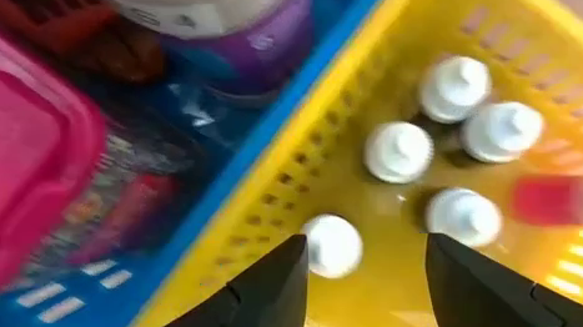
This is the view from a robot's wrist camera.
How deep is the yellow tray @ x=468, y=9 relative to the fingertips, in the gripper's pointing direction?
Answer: approximately 2.6 cm
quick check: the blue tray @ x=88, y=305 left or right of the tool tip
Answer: left
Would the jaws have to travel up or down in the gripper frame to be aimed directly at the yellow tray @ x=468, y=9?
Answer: up
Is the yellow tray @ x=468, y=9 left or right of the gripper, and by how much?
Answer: 2.6 cm right
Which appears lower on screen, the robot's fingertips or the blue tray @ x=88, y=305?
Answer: the blue tray @ x=88, y=305
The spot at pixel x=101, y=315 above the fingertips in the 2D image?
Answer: no
